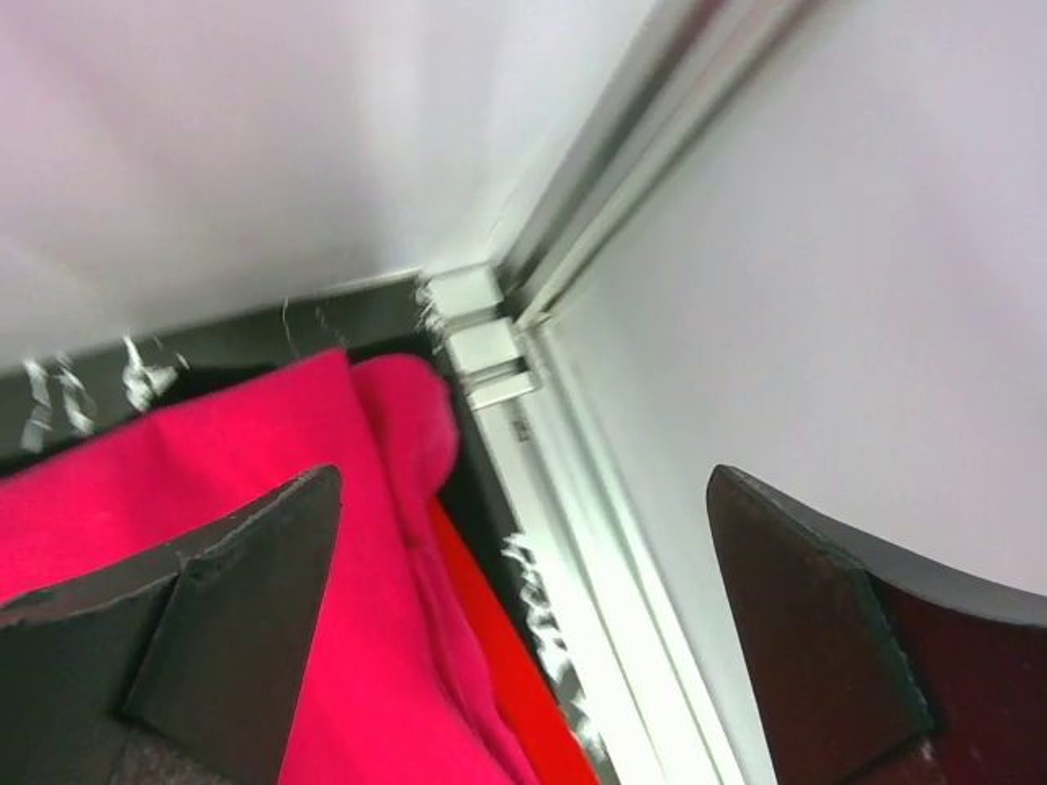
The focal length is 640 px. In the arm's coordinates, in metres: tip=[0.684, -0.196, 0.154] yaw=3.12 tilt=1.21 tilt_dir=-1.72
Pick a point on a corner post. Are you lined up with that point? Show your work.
Corner post: pixel (655, 115)
Going straight down, the gripper lands at: (460, 524)
Offset right in the picture ≈ 0.048 m
Offset up in the picture ≈ 0.125 m
Picture right, in the arm's axes = (cos(yaw), sin(yaw)) = (cos(3.12), sin(3.12)) = (-1.000, 0.022)
Picture up, in the arm's axes = (-sin(yaw), cos(yaw)) = (-0.022, -1.000)
Move = offset right × picture right + offset up × picture up = 0.048 × (-1.000, 0.022) + 0.125 × (-0.022, -1.000) = (-0.051, -0.124) m
Target = tip + move = (0.684, -0.196) + (-0.051, -0.124) = (0.633, -0.320) m
Distance to move = √((-0.051)² + (-0.124)²) = 0.134 m
Lined up (within 0.02 m)? 0.134 ≥ 0.02, so no
